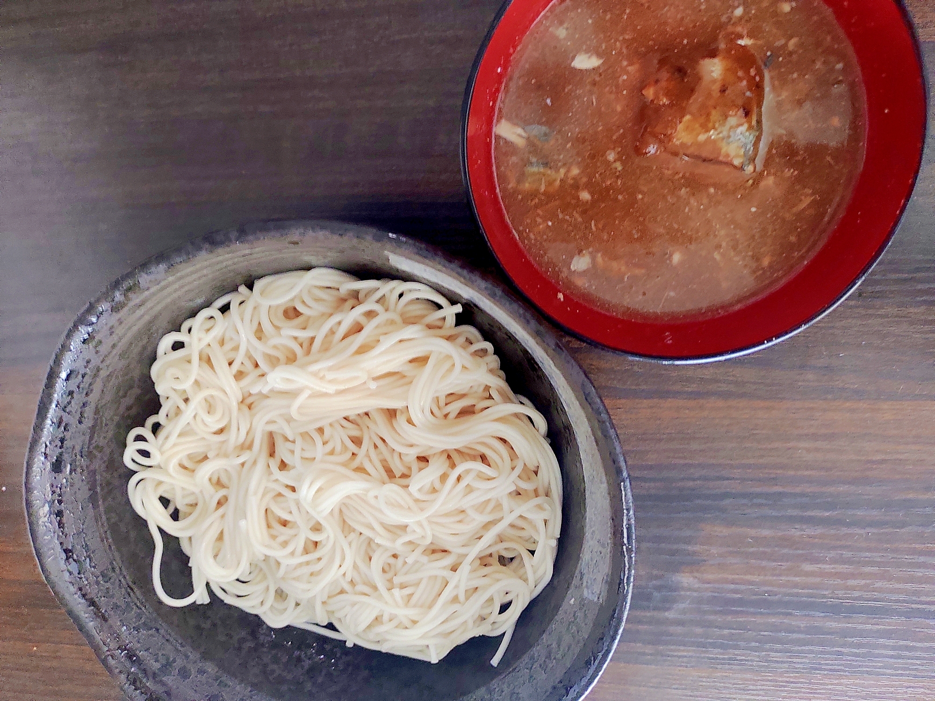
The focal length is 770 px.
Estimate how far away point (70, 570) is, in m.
0.20
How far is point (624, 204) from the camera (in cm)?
21.7
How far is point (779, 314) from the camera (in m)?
0.22
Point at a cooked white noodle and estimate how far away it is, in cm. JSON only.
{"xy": [348, 466], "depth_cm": 24.2}
